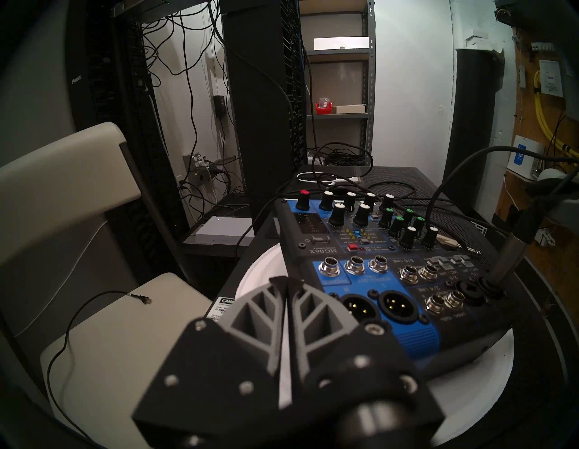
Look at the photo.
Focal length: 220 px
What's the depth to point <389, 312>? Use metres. 0.106 m.
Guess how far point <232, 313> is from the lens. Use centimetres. 8.5 cm.
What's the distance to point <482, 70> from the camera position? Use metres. 1.043 m.
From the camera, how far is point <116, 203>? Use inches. 19.6 in.
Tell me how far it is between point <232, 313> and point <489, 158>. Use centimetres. 192.0 cm.
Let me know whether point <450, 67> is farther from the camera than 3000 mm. No.
